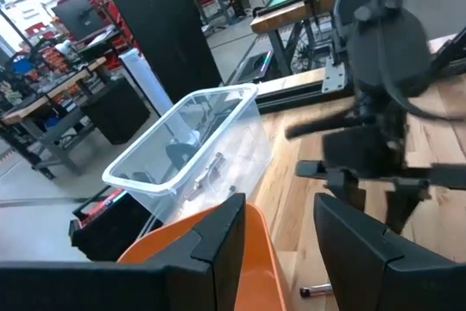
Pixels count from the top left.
- To point directly at the orange bin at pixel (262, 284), which way does the arm need to shift in the wrist camera view, upward or downward?
[a] down [b] up
- a
- tcp to the orange bin along the approach axis, how far
[a] 6 centimeters [b] 9 centimeters [c] 19 centimeters [d] 13 centimeters
- c
